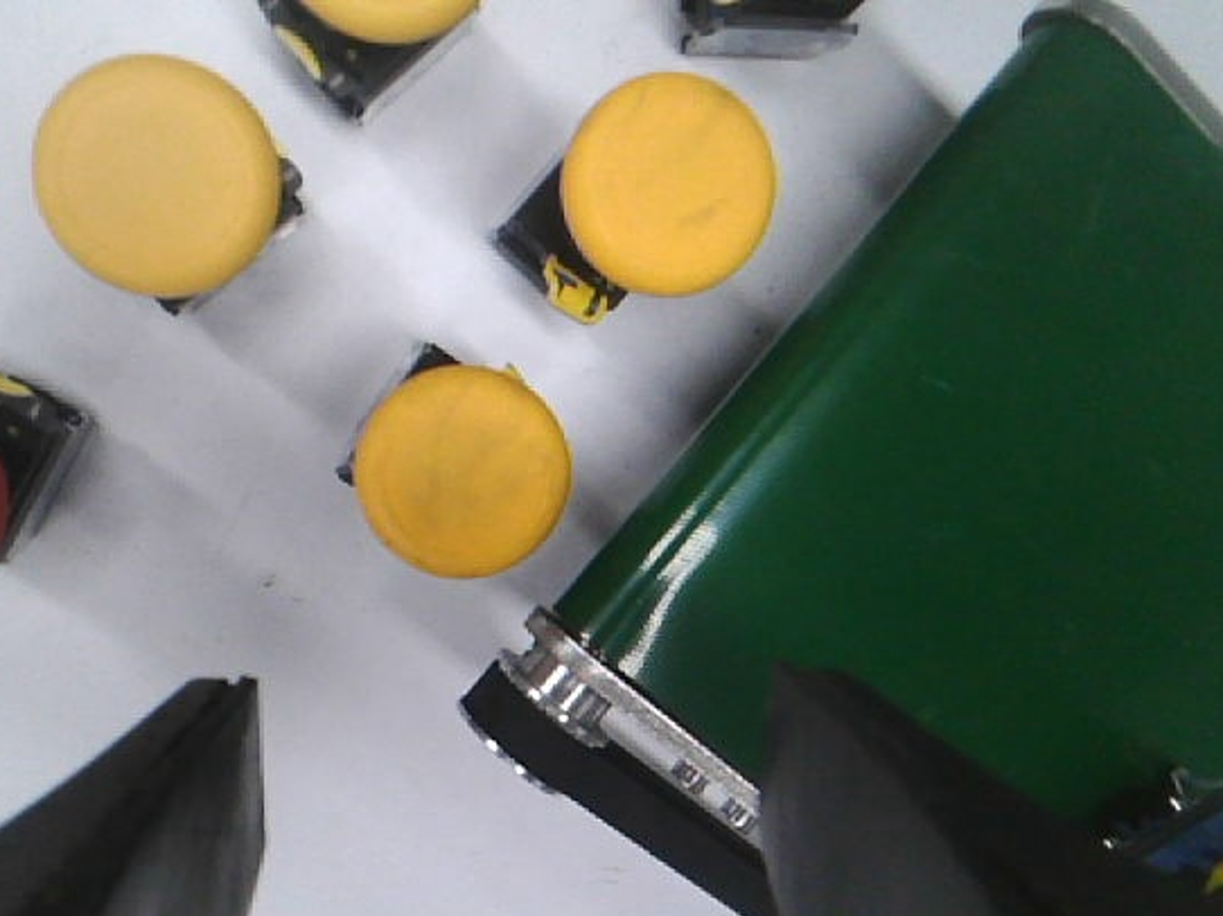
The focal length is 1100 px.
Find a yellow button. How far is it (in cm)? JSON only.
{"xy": [156, 159], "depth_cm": 17.6}
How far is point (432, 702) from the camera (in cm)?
27.5
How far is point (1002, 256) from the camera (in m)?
0.21
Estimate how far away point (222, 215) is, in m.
0.18
